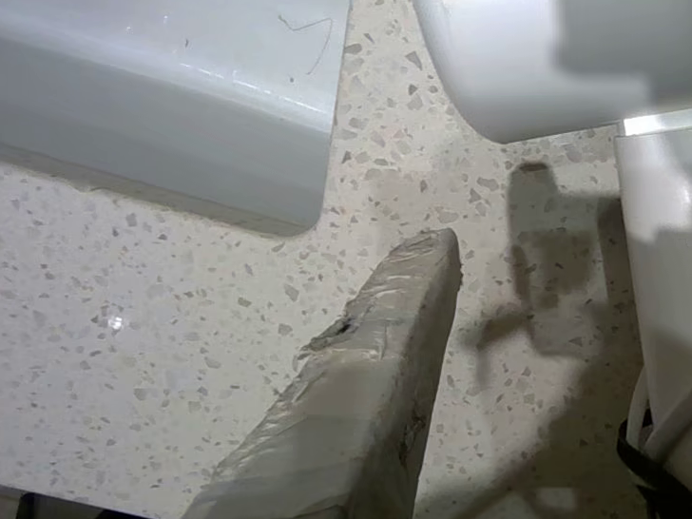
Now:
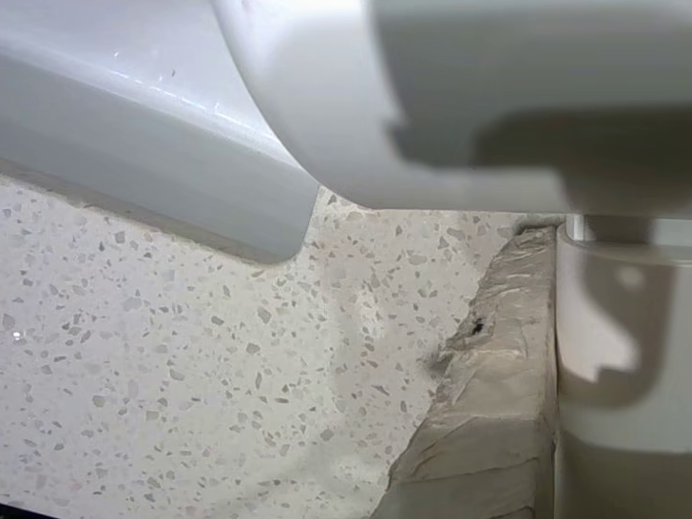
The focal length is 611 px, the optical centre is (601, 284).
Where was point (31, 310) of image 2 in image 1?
[59, 305]
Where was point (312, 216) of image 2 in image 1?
[327, 178]
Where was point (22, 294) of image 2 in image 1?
[46, 288]
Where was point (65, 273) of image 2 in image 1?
[83, 263]
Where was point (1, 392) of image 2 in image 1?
[46, 390]
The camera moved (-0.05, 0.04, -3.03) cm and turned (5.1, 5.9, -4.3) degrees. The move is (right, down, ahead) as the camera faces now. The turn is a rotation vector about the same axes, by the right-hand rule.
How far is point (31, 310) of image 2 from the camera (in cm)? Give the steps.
In image 1: (59, 305)
Lens distortion: too large to triangulate
Estimated depth ~ 20.3 cm
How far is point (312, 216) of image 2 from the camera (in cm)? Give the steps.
In image 1: (327, 178)
Lens distortion: small
Without the rotation = (327, 178) rotated by (-5.1, -5.9, 4.3) degrees = (259, 206)
Disparity in x = 259 - 312 = -53 px
Pixels from centre = 259 - 601 = -342 px
Depth = (focal length * move right - pixels from centre * move ahead) / disparity = (611 * (-0.05) - (-342) * (-3.03)) / (-53) = (-30.55 - 1036.26) / (-53) = -1066.81 / (-53) = 20.1 cm
